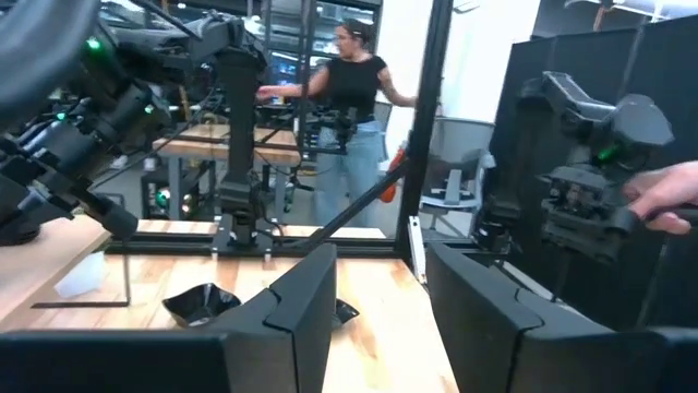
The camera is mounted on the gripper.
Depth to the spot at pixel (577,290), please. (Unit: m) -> 2.05 metres
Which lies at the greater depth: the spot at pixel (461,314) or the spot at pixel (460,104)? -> the spot at pixel (460,104)
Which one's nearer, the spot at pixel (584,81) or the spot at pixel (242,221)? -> the spot at pixel (242,221)
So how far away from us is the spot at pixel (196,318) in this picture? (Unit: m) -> 0.52 metres
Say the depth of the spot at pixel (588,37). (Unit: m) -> 2.04 metres
